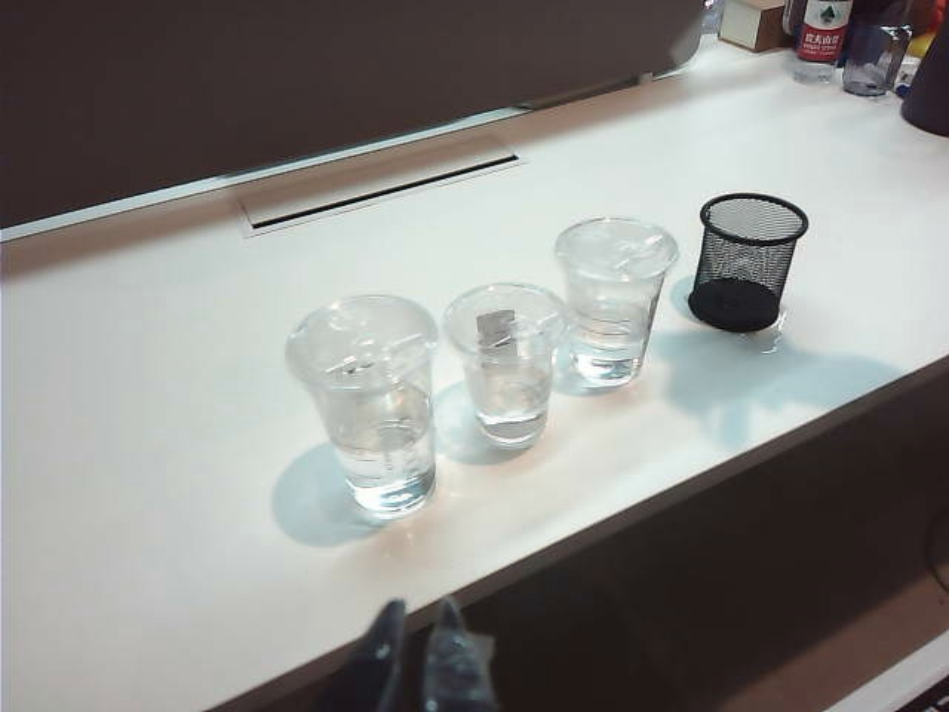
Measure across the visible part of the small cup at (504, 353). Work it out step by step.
Real size: about 12.8 cm
Edges: (504, 284), (504, 447)
Size in pixels = 447 - 284 = 163 px
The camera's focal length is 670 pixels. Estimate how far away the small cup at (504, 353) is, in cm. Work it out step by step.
Depth = focal length * real size / size in pixels = 670 * 12.8 / 163 = 52.6 cm
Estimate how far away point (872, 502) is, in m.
1.34
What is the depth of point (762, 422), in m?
0.55
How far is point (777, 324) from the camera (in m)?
0.64
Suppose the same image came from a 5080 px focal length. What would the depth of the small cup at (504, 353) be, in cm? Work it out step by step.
Depth = focal length * real size / size in pixels = 5080 * 12.8 / 163 = 398.9 cm
